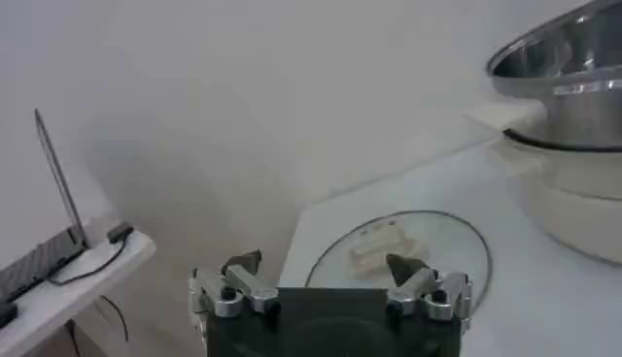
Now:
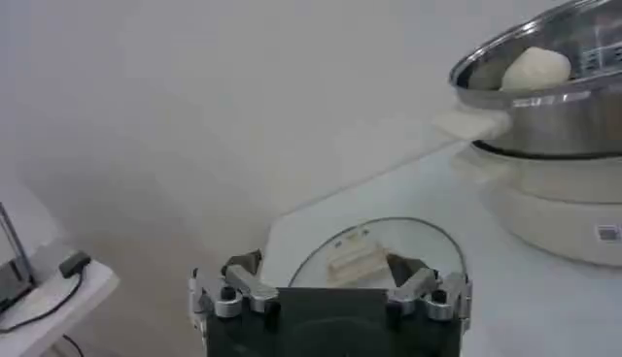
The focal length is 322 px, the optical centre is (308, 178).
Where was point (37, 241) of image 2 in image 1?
[91, 214]
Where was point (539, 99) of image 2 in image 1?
[582, 86]
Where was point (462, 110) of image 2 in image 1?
[498, 100]
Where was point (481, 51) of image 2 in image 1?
[522, 42]
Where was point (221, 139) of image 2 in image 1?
[256, 125]
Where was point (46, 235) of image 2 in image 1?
[97, 207]
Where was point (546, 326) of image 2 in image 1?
[574, 328]
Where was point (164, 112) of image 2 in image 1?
[205, 97]
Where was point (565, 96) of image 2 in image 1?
[610, 83]
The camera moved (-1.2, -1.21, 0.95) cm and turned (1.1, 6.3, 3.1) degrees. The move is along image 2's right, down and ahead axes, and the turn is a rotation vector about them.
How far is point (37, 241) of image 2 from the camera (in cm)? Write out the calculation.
In image 1: (91, 214)
Lens distortion: small
Corrected for the turn = (91, 214) rotated by (-1.1, -6.3, -3.1) degrees = (37, 237)
Parallax in y = 237 - 241 = -4 px, too small to triangulate
Depth by eye: about 87.8 cm
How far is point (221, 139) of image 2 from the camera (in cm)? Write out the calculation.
In image 1: (256, 125)
Lens distortion: small
Corrected for the turn = (256, 125) rotated by (-1.1, -6.3, -3.1) degrees = (216, 134)
Parallax in x = 216 - 221 = -5 px, too small to triangulate
Depth by eye: about 72.7 cm
